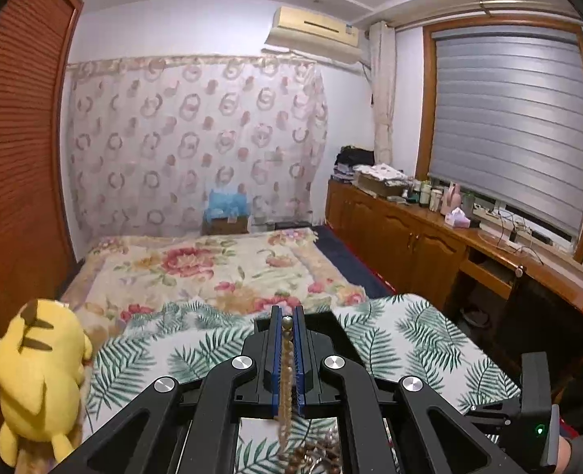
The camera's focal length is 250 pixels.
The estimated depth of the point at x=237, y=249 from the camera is 1.33 m.
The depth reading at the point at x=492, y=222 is 1.27 m.
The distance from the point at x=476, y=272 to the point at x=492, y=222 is 0.49 m.
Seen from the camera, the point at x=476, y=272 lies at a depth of 1.07 m.
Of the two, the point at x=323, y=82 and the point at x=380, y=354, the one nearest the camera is the point at x=380, y=354.
